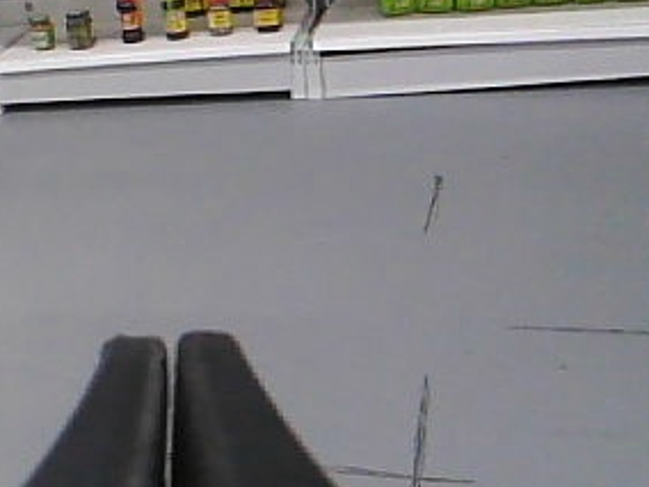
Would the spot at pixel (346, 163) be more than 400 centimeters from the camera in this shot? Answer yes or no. No
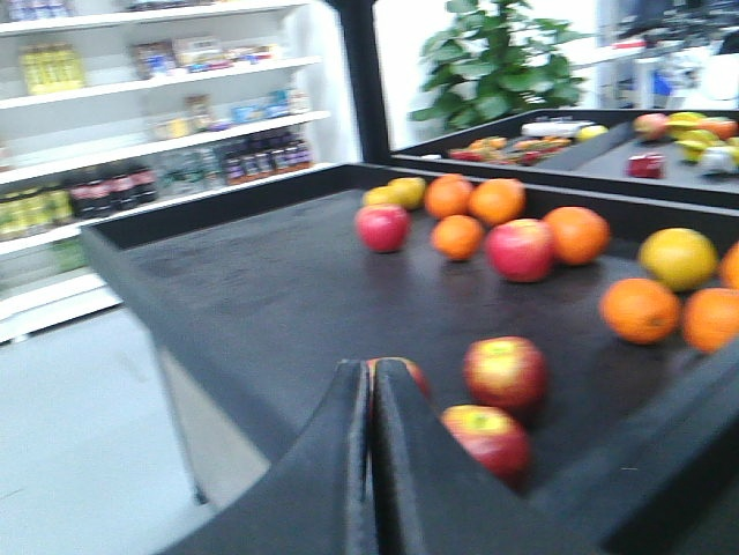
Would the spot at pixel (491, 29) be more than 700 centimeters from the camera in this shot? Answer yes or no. No
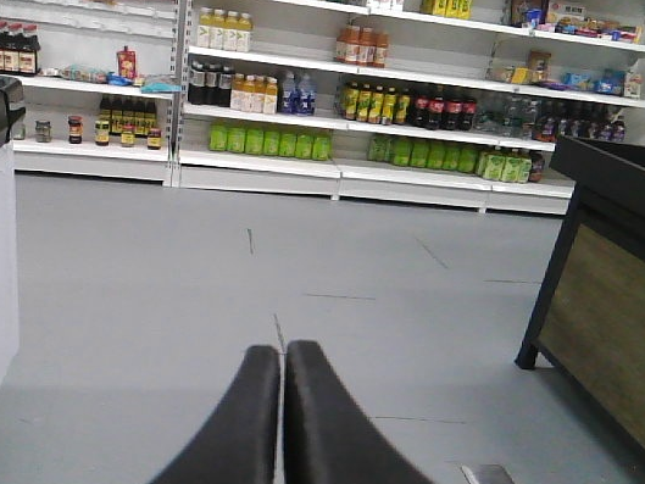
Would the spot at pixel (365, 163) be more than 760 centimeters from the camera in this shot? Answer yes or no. No
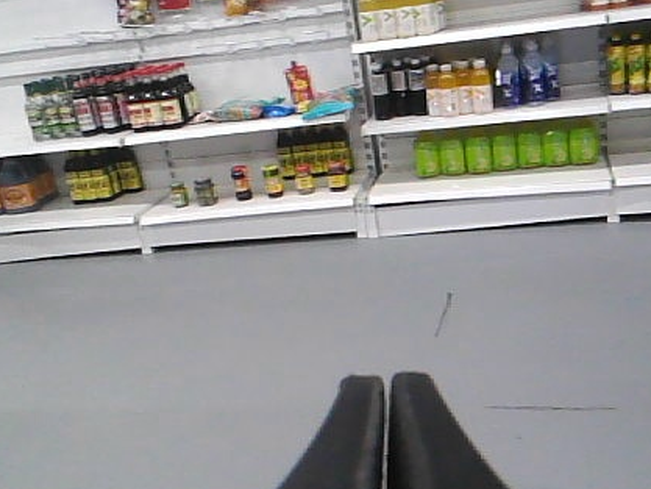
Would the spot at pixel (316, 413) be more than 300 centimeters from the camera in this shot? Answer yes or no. No
